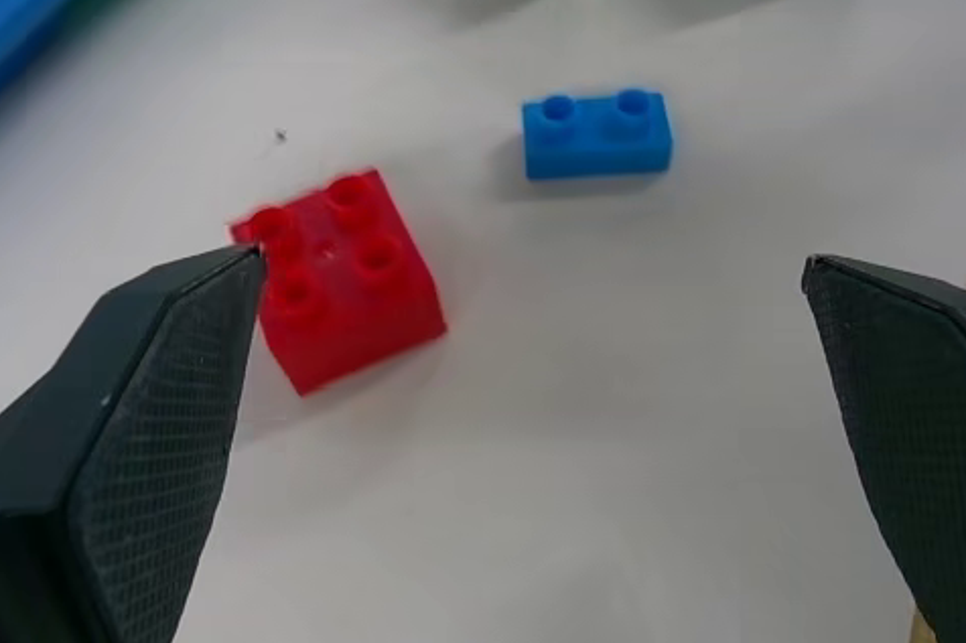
If the small blue block at pixel column 595, row 132 were picked up and set down at the red block at pixel column 339, row 278, which way would it have moved across the image: left or right? left
Which direction in the image, down or up, should the red block at pixel column 339, row 278 be moved toward the small blue block at pixel column 595, row 132? up
